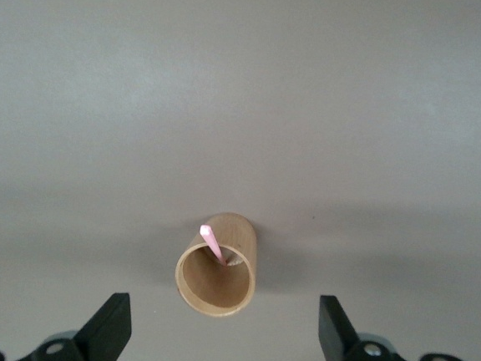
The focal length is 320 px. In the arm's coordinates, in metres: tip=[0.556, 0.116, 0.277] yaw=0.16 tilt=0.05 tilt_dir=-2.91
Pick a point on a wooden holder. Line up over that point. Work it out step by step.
Wooden holder: at (216, 288)
Where the gripper would land: (249, 204)
Gap right in the picture ≈ -0.038 m
Gap up in the picture ≈ -0.090 m
Picture right, in the arm's axes = (cos(yaw), sin(yaw)) = (cos(0.16), sin(0.16)) = (0.987, 0.159)
Picture up, in the arm's axes = (-sin(yaw), cos(yaw)) = (-0.159, 0.987)
Move = gap right · picture right + gap up · picture up = -0.038 · (0.987, 0.159) + (-0.090) · (-0.159, 0.987) = (-0.023, -0.095) m
New position = tip + move = (0.556, 0.116) + (-0.023, -0.095) = (0.533, 0.021) m
Length of the move = √((-0.023)² + (-0.095)²) = 0.098 m
Lined up before moving (within 0.02 m)? 0.098 ≥ 0.02, so no
